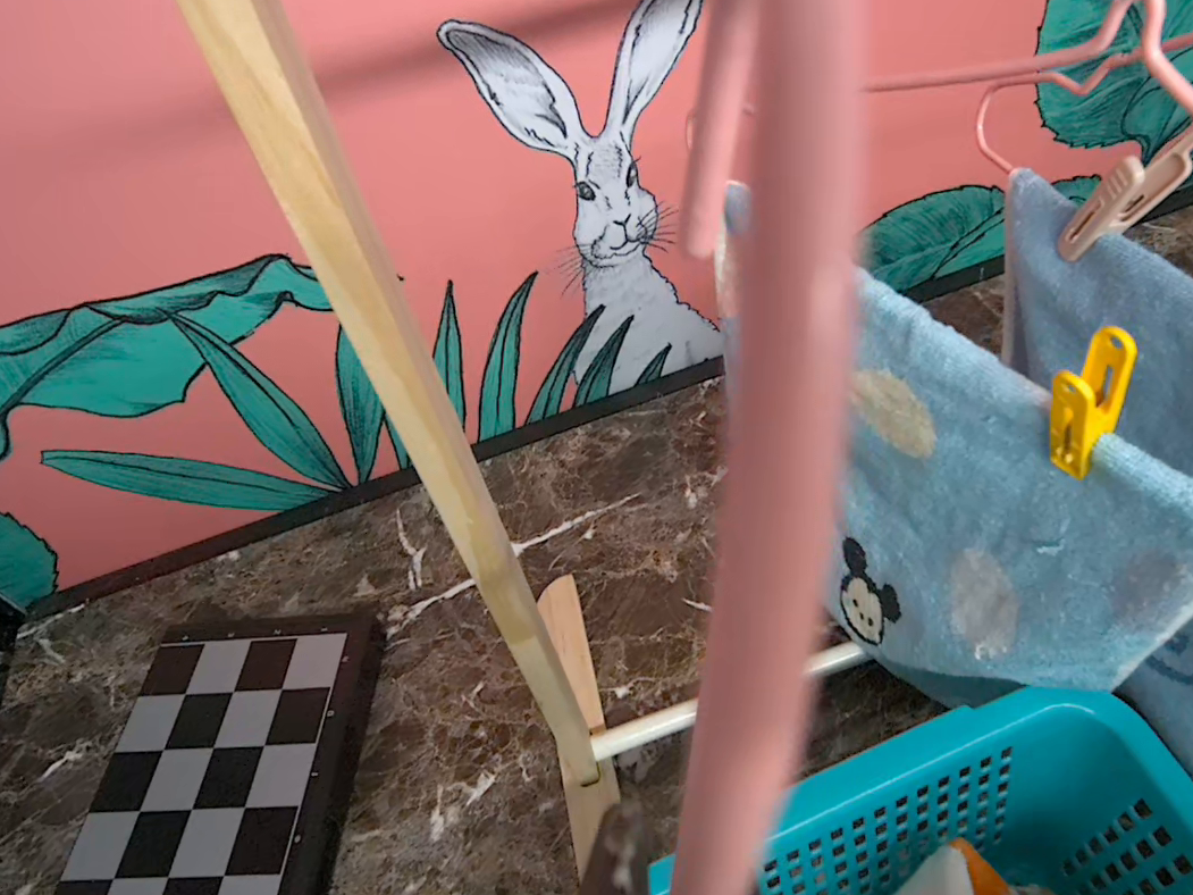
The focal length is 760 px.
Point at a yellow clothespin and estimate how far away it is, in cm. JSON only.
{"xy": [1090, 404], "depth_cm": 23.0}
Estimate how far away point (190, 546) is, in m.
0.60
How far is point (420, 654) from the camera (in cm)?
50.1
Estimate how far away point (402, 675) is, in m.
0.49
